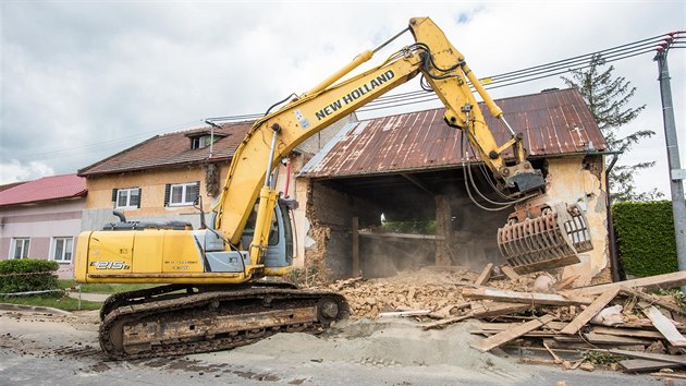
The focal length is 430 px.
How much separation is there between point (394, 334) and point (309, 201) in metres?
7.03

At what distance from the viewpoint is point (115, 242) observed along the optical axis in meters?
6.43

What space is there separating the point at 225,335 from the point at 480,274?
22.8 feet

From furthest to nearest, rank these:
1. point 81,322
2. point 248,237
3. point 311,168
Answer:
1. point 311,168
2. point 81,322
3. point 248,237

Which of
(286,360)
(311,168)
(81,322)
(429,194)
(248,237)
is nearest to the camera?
(286,360)

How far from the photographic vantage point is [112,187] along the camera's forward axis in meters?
17.8

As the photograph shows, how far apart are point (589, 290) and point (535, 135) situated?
18.4 feet

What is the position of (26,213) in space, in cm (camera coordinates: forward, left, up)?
(2039, 1509, -96)

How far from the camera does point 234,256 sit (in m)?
6.52

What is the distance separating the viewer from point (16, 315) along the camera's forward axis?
9844 millimetres

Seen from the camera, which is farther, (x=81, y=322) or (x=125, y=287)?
(x=125, y=287)

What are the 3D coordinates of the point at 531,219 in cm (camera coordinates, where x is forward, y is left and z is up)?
(647, -286, -40)

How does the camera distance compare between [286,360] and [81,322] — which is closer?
[286,360]

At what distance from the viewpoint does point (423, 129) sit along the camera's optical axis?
1445 centimetres

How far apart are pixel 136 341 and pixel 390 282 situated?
625 cm

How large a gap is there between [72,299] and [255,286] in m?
7.96

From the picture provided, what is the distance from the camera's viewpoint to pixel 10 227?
20.8 meters

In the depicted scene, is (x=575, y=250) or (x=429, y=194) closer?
(x=575, y=250)

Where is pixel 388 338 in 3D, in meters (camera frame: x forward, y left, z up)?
(6.28, -0.66, -2.13)

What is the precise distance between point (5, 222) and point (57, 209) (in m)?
4.09

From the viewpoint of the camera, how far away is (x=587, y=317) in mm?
6148

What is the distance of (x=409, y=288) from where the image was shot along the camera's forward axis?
9.32 m

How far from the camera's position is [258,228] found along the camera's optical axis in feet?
21.8
